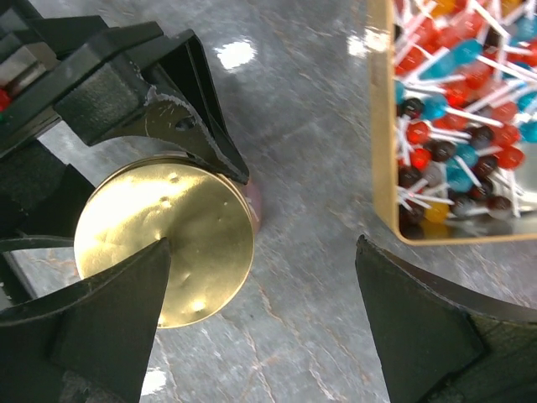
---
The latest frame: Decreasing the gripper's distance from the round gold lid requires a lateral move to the left.
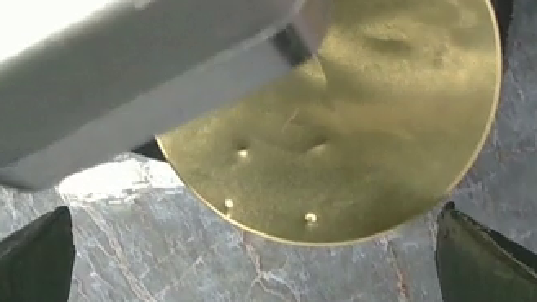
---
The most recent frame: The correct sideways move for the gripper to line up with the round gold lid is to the right.
